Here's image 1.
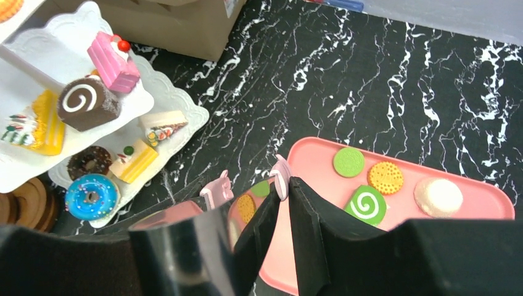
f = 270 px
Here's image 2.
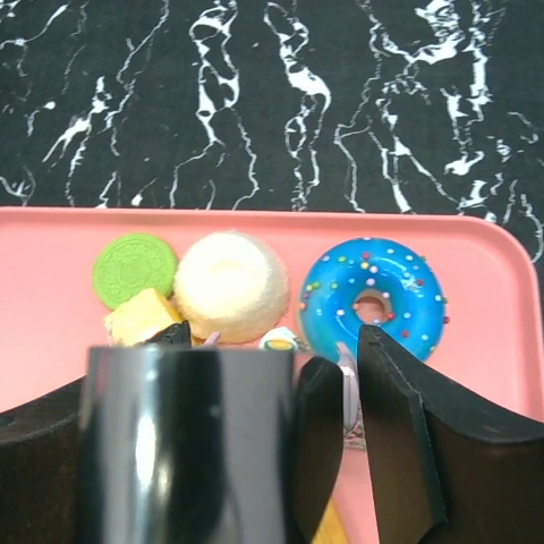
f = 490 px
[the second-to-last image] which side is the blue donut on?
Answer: left
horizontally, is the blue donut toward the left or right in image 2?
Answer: right
